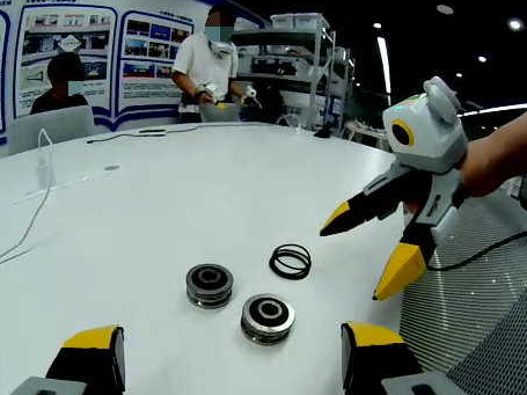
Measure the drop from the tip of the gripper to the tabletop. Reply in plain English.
The tips are 6 centimetres up.
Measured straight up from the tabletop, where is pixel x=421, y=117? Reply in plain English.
It's 18 centimetres up.
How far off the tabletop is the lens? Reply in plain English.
It's 17 centimetres up.
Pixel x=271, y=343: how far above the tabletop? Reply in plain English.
Its height is 0 centimetres.
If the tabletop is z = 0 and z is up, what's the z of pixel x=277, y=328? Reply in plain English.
Its height is 2 centimetres.
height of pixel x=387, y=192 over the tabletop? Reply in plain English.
It's 10 centimetres up.
